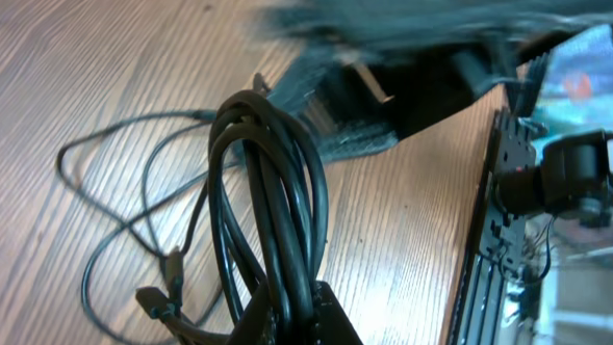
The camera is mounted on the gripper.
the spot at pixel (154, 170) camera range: 363 mm.
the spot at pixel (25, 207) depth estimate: 316 mm.
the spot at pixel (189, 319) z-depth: 337 mm.
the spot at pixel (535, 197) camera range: 418 mm.
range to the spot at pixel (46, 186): 326 mm.
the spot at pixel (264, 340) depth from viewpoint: 62 mm.
